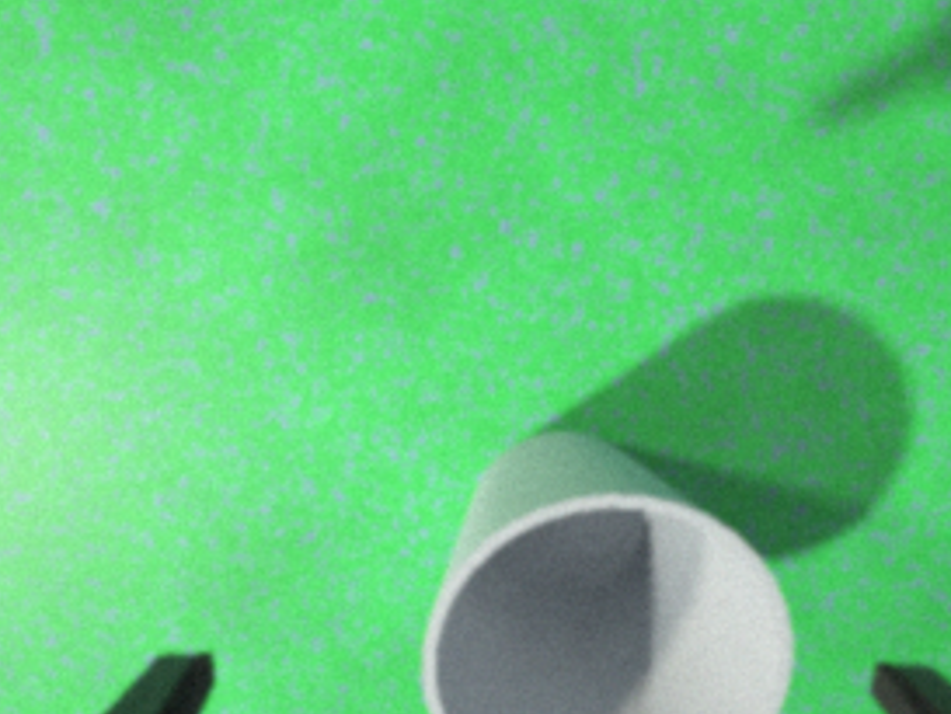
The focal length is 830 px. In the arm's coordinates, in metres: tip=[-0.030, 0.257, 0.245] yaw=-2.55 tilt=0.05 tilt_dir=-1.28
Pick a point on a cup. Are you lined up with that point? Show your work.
Cup: pixel (600, 639)
Where the gripper would land: (485, 351)
Error right in the image: about 0.039 m
Error up in the image: about -0.090 m
Image right, in the arm's axes = (cos(yaw), sin(yaw)) = (cos(-2.55), sin(-2.55)) = (-0.830, -0.558)
Image up, in the arm's axes = (-sin(yaw), cos(yaw)) = (0.558, -0.830)
Move = error right * image right + error up * image up = 0.039 * (-0.830, -0.558) + (-0.090) * (0.558, -0.830) = (-0.083, 0.053) m
New position = tip + move = (-0.030, 0.257) + (-0.083, 0.053) = (-0.113, 0.310) m
Distance to move = sqrt((-0.083)^2 + 0.053^2) = 0.098 m
Lined up (within 0.02 m)? 0.098 >= 0.02, so no
